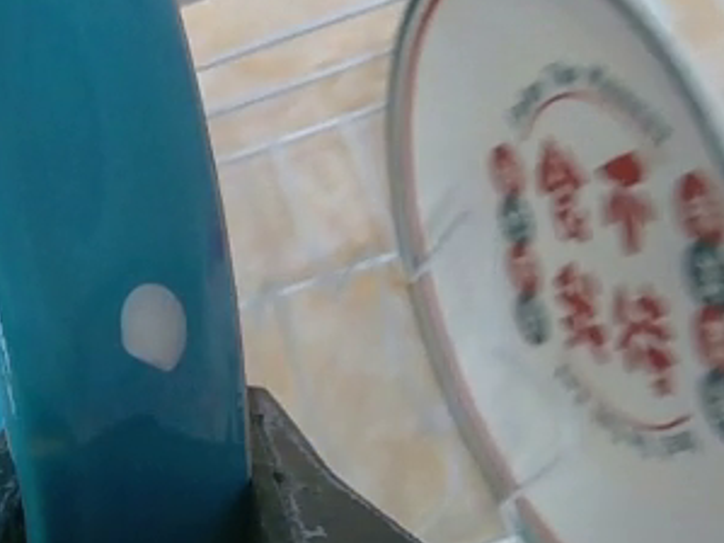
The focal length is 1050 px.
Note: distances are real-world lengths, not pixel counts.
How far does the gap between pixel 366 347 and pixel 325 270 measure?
1.41 inches

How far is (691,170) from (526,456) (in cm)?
15.8

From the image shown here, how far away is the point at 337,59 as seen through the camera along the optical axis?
45.6 cm

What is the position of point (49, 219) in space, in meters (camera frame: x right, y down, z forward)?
(-0.029, -0.005, 0.094)

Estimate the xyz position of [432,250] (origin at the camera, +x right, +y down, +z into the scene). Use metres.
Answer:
(0.024, -0.008, 0.398)

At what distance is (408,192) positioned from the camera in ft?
1.29

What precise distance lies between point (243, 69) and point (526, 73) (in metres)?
0.18

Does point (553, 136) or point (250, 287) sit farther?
point (250, 287)

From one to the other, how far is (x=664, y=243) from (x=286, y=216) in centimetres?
19.1

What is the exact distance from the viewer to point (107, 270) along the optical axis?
0.10 metres

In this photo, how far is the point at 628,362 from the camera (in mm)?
304

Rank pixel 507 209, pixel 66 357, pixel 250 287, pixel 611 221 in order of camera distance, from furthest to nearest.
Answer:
pixel 250 287
pixel 507 209
pixel 611 221
pixel 66 357

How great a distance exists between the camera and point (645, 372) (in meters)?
0.30

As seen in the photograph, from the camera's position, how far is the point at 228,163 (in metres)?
0.44

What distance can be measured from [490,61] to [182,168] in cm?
22.9

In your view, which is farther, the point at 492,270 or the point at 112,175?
the point at 492,270

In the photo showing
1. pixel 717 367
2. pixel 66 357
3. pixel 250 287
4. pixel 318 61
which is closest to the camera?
pixel 66 357

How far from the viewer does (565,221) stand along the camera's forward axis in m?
0.32

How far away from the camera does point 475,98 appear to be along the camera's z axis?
1.117ft

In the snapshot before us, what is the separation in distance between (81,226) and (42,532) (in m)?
0.03

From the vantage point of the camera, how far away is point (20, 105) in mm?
93

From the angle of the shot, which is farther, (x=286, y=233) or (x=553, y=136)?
(x=286, y=233)

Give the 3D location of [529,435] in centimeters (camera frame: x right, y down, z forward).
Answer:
(5.5, 5.6, 37.0)
